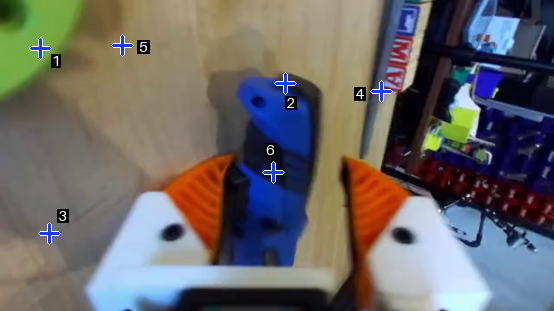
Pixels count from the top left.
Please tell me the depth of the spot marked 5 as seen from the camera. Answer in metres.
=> 0.128 meters
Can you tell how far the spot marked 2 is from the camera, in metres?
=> 0.188 meters
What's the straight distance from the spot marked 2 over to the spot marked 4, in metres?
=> 0.208 meters
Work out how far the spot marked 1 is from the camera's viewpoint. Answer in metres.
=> 0.092 meters
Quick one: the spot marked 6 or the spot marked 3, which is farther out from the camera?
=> The spot marked 6
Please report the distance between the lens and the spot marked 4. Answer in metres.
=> 0.362 meters
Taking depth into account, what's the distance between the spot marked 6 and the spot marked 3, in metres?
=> 0.112 meters
